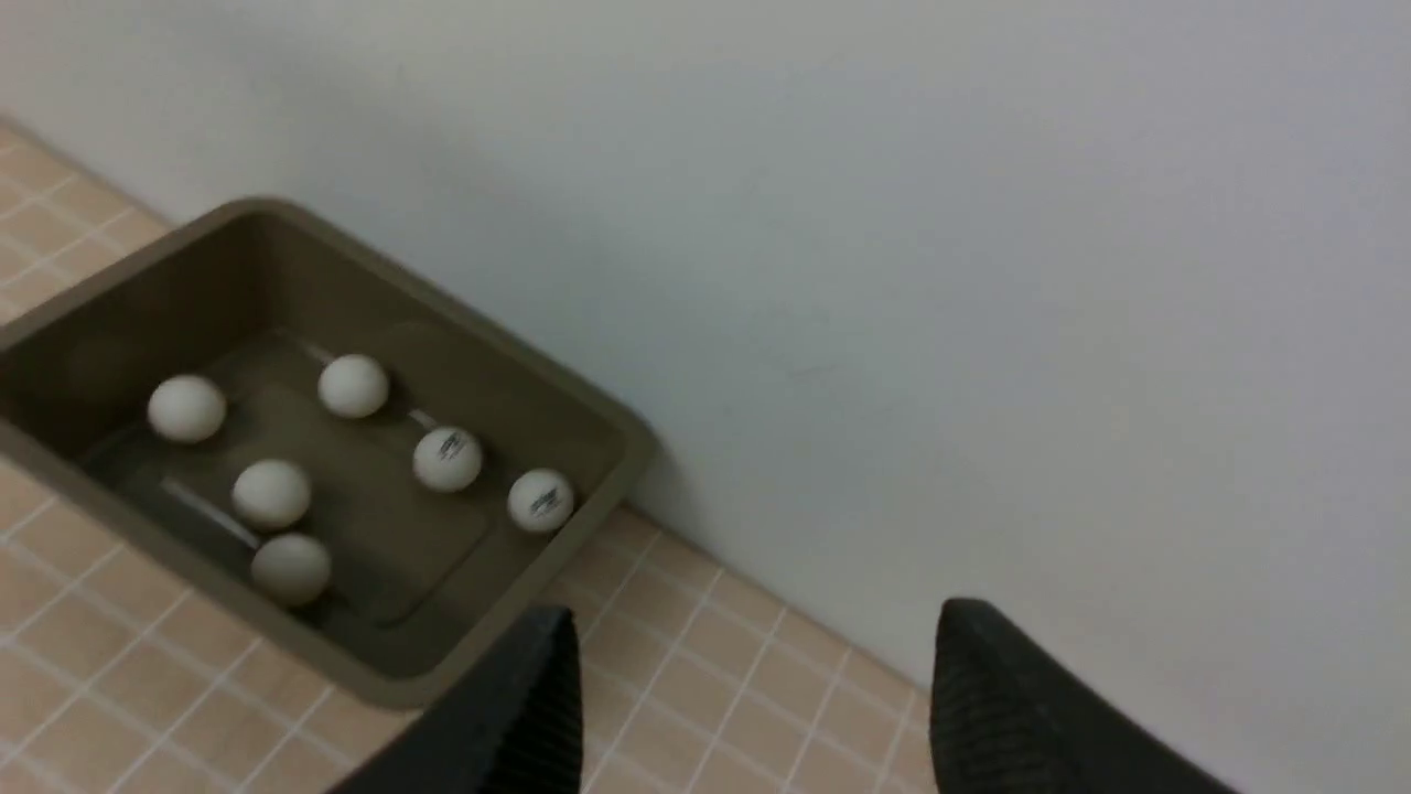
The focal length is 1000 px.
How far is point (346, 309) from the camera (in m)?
0.635
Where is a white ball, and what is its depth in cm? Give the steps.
Pixel: (183, 406)
Opposite edges: (187, 375), (187, 442)
Size in pixels = 442 - 375 = 67 px
Real size: about 3.9 cm
Distance = focal length * real size / size in pixels = 1000 * 3.9 / 67 = 58.2 cm
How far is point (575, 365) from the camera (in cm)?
59.5
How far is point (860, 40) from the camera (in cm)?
38.0
